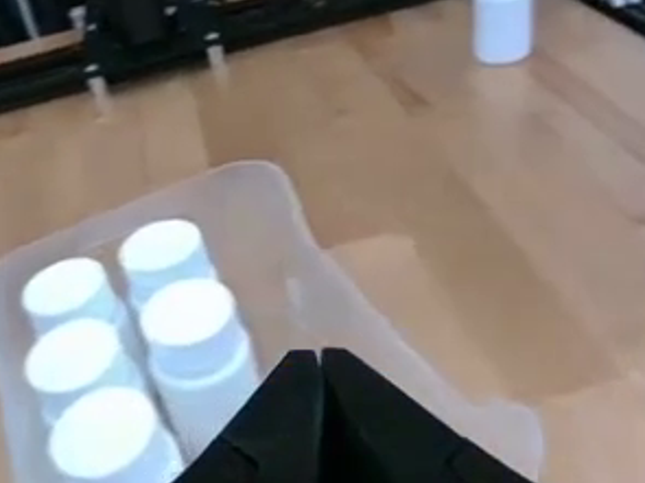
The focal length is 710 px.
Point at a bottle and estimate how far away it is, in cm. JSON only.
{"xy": [501, 25], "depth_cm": 50.6}
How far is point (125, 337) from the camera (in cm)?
29.4
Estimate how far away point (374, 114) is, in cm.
50.2
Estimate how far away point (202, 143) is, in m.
0.520
